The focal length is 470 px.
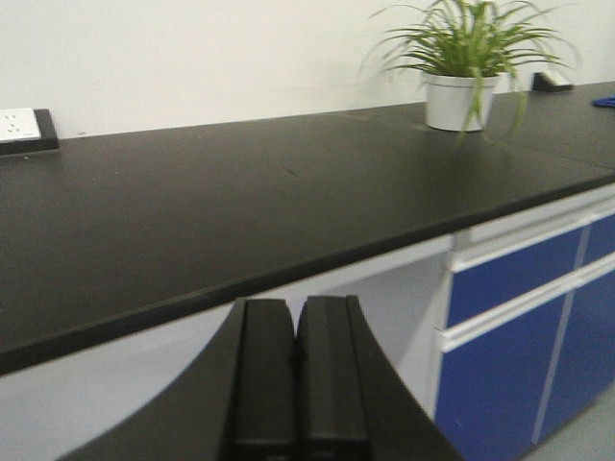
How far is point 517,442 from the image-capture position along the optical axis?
1046mm

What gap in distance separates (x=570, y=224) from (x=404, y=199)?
39.7 centimetres

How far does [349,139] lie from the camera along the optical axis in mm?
1035

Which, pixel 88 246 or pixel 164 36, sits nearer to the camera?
pixel 88 246

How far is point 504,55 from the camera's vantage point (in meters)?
1.126

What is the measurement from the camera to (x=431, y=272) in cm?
75.5

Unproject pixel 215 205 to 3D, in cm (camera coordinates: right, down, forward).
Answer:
(-11.5, -0.6, 66.5)

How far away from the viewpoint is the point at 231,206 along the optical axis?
2.174 feet

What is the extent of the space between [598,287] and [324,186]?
729 millimetres

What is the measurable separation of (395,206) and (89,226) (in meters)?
0.410

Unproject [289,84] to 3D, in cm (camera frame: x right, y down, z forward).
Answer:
(-2.0, -31.5, 119.9)

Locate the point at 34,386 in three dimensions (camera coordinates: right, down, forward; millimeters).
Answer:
(-223, 150, 403)

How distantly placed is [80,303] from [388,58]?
45.16 inches

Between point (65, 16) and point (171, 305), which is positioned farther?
point (65, 16)

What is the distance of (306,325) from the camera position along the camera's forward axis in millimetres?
104

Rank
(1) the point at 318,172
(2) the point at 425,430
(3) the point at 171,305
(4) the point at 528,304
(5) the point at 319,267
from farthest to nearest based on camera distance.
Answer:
(4) the point at 528,304, (1) the point at 318,172, (5) the point at 319,267, (3) the point at 171,305, (2) the point at 425,430

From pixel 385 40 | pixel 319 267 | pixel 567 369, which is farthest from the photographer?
pixel 385 40

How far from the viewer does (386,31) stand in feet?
4.311

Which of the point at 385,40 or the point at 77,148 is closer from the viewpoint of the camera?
the point at 77,148

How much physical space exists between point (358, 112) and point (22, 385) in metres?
1.077

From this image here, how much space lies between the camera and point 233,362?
0.295 ft

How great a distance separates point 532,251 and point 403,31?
30.63 inches

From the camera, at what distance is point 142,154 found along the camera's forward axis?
0.885 m
